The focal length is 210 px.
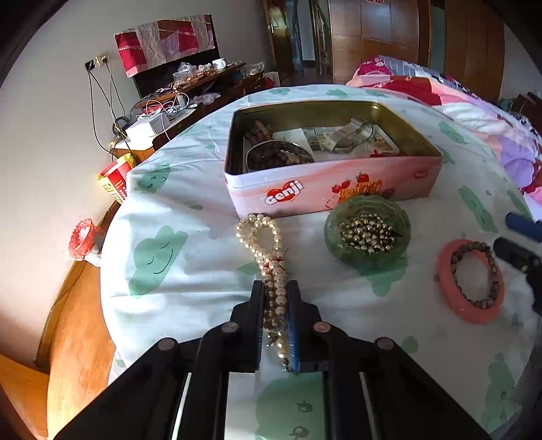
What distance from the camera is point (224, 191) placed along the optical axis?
19.9 centimetres

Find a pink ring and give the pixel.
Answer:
(444,270)

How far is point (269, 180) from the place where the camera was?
14.4cm

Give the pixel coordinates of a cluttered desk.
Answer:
[189, 90]

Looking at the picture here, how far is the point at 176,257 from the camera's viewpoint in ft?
0.474

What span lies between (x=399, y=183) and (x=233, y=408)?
0.202 metres

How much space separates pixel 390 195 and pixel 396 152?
0.095 metres

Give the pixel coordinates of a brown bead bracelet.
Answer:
(471, 245)

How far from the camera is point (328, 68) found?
2998mm

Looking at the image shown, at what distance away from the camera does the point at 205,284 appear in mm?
131

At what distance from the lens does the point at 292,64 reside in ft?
9.558

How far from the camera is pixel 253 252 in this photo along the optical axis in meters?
0.147

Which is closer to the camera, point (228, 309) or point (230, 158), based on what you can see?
point (228, 309)

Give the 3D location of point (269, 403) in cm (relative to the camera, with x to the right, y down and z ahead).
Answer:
(-0.2, 8.8, 8.1)

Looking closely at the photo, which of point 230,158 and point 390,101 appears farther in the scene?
point 390,101

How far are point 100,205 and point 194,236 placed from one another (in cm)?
139.7

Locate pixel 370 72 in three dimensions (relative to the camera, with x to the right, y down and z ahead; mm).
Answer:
(548, -901, 815)

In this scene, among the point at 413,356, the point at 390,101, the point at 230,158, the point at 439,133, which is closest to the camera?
the point at 413,356

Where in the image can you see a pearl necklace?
(268,243)

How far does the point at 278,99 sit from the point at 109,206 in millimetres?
1355

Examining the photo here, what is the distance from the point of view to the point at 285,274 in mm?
127

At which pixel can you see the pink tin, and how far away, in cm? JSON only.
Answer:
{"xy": [332, 182], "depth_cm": 14.9}
